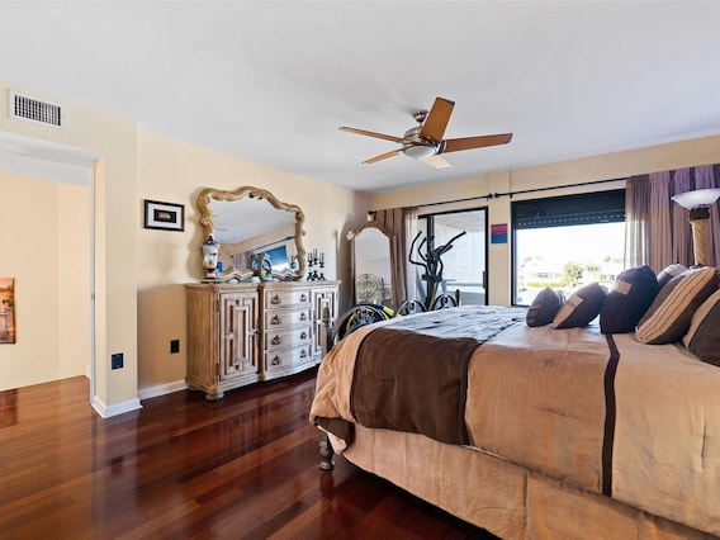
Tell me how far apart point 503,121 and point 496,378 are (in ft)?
7.55

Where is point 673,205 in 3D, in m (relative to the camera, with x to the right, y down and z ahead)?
(2.89, -0.59, 3.24)

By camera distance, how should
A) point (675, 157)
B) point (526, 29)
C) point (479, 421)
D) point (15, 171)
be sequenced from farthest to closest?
point (675, 157), point (15, 171), point (526, 29), point (479, 421)

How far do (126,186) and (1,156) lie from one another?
80 centimetres

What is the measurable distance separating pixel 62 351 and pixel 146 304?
1524 mm

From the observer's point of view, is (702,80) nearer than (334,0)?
No

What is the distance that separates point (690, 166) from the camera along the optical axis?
3.25m

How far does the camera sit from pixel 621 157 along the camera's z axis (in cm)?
359

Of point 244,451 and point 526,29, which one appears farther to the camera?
point 244,451

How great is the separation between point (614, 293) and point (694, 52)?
1467mm

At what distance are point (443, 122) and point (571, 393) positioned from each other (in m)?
1.77

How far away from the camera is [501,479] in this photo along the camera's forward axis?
4.67 ft

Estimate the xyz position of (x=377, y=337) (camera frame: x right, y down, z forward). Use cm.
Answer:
(9, 36, 181)

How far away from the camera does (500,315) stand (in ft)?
8.42

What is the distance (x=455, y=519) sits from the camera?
1.60m

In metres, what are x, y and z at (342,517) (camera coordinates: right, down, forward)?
(-0.08, 1.13, 1.58)

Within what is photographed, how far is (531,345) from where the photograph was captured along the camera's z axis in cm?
152

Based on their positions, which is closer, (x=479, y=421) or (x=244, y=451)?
(x=479, y=421)

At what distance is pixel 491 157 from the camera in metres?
3.78

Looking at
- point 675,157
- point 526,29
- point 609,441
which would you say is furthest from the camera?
point 675,157

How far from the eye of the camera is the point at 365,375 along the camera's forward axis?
1.73 meters

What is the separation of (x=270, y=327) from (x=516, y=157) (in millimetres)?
3171

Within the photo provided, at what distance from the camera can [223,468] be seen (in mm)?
1962
